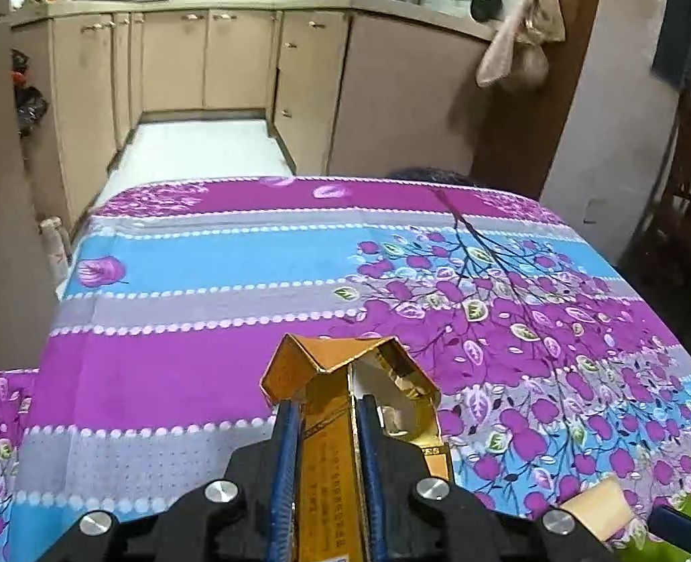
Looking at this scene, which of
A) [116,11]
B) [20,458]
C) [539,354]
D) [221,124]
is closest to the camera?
[20,458]

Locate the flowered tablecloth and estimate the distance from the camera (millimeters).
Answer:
(191, 355), 237 millimeters

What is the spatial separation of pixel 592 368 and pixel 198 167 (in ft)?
5.954

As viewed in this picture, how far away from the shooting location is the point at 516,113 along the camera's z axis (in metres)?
1.120

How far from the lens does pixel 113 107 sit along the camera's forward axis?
4.935 feet

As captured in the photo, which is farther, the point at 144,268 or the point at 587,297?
the point at 587,297

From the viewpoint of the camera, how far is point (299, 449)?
0.313 feet

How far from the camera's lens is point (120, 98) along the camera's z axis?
63.33 inches

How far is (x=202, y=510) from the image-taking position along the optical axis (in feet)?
0.210

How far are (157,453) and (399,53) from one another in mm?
1172

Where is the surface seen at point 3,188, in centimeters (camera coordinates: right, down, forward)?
(-58.7, -17.6, 51.6)

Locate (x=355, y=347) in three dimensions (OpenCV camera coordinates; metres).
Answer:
(0.003, 0.021, 0.132)

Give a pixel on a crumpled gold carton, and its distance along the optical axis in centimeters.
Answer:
(332, 516), 8.1 centimeters

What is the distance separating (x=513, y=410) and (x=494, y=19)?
54.65 inches

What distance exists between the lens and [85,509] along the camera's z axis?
145mm

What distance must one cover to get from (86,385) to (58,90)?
109.7 cm

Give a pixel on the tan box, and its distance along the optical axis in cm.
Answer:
[596,509], 15.9 cm

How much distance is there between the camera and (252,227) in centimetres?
36.5

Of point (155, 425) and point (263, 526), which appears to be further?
point (155, 425)

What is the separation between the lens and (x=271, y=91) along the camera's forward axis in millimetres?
2164
